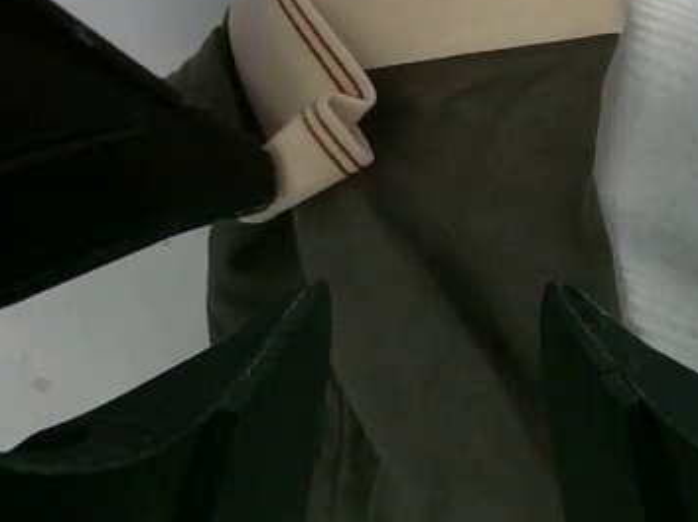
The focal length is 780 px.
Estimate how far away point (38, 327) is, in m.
0.301
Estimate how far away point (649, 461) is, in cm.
7.5
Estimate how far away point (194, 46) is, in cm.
25.4
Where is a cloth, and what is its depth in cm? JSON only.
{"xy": [424, 28], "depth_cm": 20.3}
